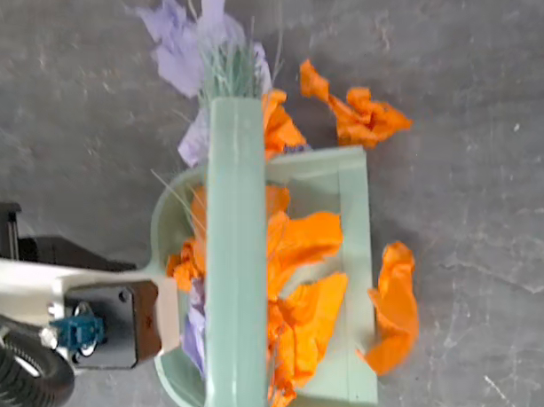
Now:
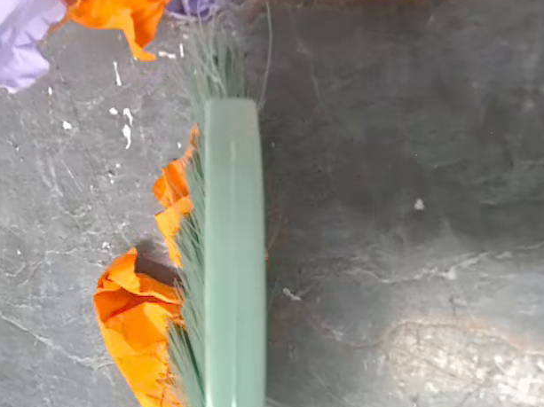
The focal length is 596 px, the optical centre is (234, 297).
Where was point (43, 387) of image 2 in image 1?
out of view
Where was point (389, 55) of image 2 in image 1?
out of view
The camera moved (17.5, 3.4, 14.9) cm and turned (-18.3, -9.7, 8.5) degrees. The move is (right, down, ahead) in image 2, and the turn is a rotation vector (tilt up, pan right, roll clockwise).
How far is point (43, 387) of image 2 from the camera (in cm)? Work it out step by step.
Same point in image 1: out of view, so can't triangulate
Depth by eye ≈ 26.2 cm
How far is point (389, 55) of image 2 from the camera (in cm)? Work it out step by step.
Same point in image 1: out of view, so can't triangulate
Depth by eye ≈ 16.8 cm
